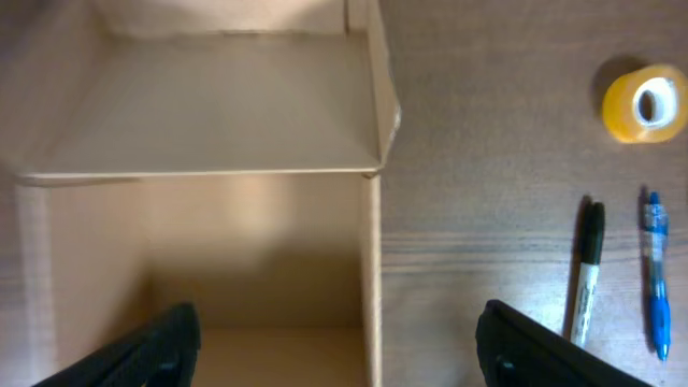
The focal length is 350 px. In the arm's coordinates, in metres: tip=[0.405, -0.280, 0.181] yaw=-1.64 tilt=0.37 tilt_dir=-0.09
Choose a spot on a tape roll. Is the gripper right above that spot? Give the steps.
Tape roll: at (646, 101)
Spot straight below the gripper: (343, 215)
Gap right in the picture ≈ 0.242 m
Gap up in the picture ≈ 0.095 m
Picture right, in the arm's axes = (cos(yaw), sin(yaw)) = (cos(-1.64), sin(-1.64)) = (-0.069, -0.998)
Picture up, in the arm's axes = (-sin(yaw), cos(yaw)) = (0.998, -0.069)
Move = gap right × picture right + gap up × picture up = 0.242 × (-0.069, -0.998) + 0.095 × (0.998, -0.069) = (0.078, -0.248) m
Goal = tip + move = (0.405, -0.280) + (0.078, -0.248) = (0.483, -0.528) m
Length of the move = √(0.078² + (-0.248)²) = 0.260 m
Lined up (within 0.02 m)? 0.260 ≥ 0.02, so no
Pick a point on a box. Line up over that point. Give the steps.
Box: at (199, 112)
Spot straight below the gripper: (343, 215)
Gap right in the picture ≈ -0.089 m
Gap up in the picture ≈ 0.074 m
Picture right, in the arm's axes = (cos(yaw), sin(yaw)) = (cos(-1.64), sin(-1.64)) = (-0.069, -0.998)
Picture up, in the arm's axes = (-sin(yaw), cos(yaw)) = (0.998, -0.069)
Move = gap right × picture right + gap up × picture up = -0.089 × (-0.069, -0.998) + 0.074 × (0.998, -0.069) = (0.080, 0.084) m
Goal = tip + move = (0.405, -0.280) + (0.080, 0.084) = (0.485, -0.196) m
Length of the move = √(0.080² + 0.084²) = 0.116 m
Lined up to begin with (within 0.02 m)? 0.116 ≥ 0.02, so no
